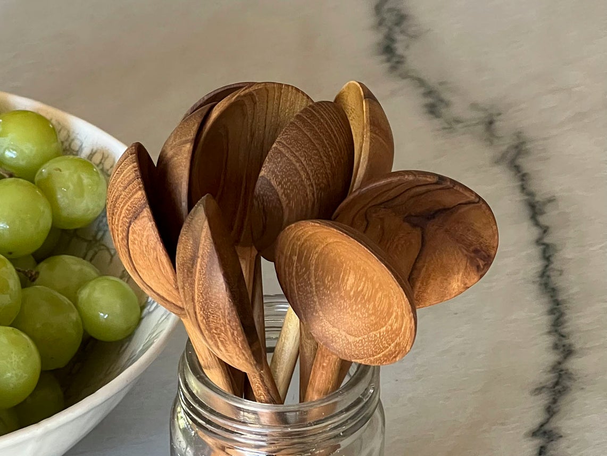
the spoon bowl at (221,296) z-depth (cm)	38.6
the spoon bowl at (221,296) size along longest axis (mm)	53
